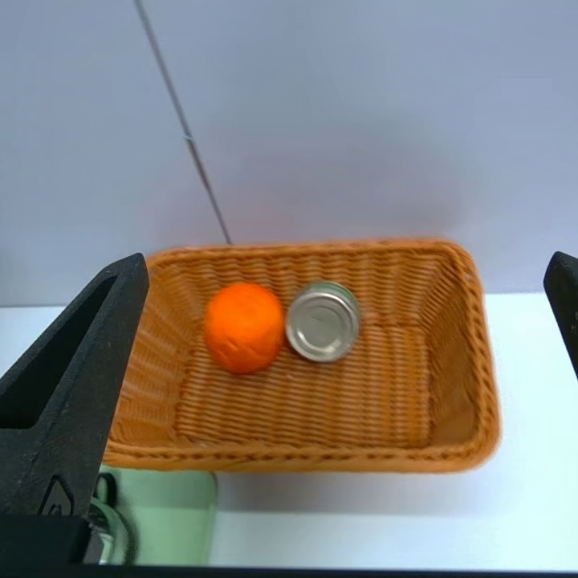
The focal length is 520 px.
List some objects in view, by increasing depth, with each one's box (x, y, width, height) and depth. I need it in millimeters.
- orange ball: [204, 283, 81, 91]; 436 mm
- orange wicker basket: [104, 239, 396, 233]; 444 mm
- silver can: [286, 281, 74, 81]; 452 mm

